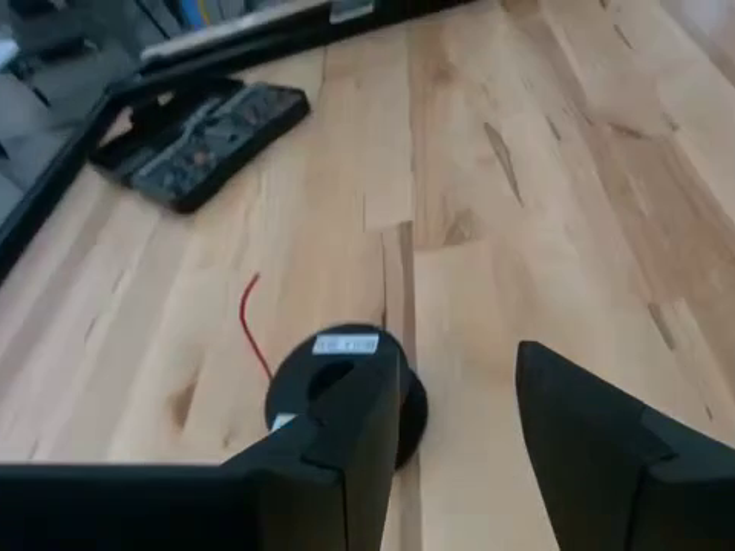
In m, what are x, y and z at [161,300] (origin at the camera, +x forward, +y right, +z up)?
(0.362, -0.143, -0.018)

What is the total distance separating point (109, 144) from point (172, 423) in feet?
1.20

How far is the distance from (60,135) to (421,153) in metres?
3.10

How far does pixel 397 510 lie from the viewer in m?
0.21

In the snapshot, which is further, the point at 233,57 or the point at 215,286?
the point at 233,57

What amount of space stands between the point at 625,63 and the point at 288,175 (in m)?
0.28

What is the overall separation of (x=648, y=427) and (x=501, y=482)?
0.510 feet

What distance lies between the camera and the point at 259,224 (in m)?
0.38

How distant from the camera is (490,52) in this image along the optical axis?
43.7 cm

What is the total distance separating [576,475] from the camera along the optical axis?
0.244ft

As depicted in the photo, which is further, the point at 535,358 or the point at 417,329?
the point at 417,329

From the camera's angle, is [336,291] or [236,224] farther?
[236,224]

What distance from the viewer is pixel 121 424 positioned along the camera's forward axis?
299 millimetres

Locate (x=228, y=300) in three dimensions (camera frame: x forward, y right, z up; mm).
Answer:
(337, -90, -17)

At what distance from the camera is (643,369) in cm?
21.0

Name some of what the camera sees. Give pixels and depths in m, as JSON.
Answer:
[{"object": "black reel", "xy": [297, 377], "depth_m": 0.231}]

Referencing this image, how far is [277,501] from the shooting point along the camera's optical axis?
0.04 meters

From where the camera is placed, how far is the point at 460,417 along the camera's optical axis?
0.23 metres
